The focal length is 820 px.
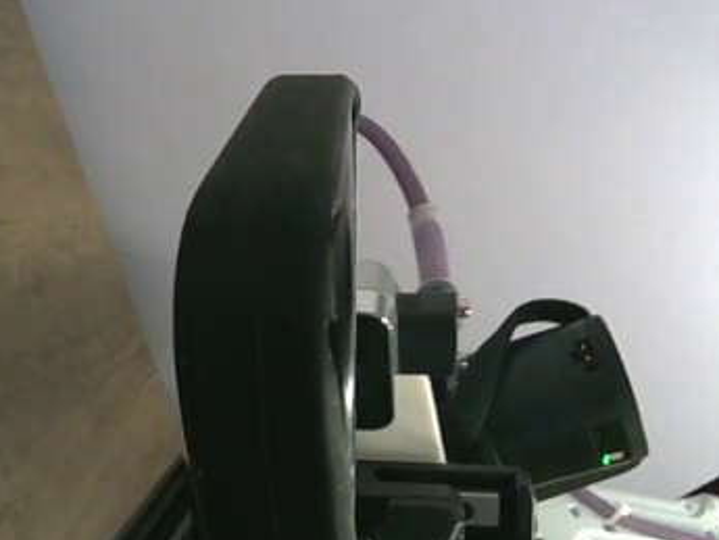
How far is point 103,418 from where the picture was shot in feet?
2.10

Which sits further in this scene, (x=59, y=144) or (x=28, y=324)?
(x=59, y=144)

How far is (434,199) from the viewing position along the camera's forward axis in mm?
786

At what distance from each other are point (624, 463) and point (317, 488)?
0.27 metres

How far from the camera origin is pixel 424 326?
22.2 cm

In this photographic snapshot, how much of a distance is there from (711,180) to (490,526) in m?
0.62

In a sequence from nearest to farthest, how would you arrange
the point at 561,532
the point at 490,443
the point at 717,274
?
the point at 490,443
the point at 561,532
the point at 717,274

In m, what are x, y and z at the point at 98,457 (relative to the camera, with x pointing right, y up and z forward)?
(-0.202, -0.145, 0.611)

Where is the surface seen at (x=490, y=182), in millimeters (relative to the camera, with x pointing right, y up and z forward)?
(121, 81, 781)

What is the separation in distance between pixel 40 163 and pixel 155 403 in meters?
0.24

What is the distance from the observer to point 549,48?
75.9 cm

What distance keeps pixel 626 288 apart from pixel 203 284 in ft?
2.54

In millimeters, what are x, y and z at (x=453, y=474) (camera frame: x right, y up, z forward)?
(27, -59, 238)

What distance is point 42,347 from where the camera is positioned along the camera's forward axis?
58.2cm

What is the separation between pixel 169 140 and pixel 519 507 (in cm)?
63.3

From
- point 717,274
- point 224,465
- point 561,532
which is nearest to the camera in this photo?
point 224,465

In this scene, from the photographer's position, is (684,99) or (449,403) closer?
(449,403)

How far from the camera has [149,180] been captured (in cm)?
79.8

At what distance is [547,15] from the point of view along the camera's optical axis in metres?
0.75

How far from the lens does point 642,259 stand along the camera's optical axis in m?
0.78

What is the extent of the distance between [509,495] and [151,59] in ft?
2.15

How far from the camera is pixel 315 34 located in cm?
77.0

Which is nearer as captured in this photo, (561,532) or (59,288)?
(561,532)
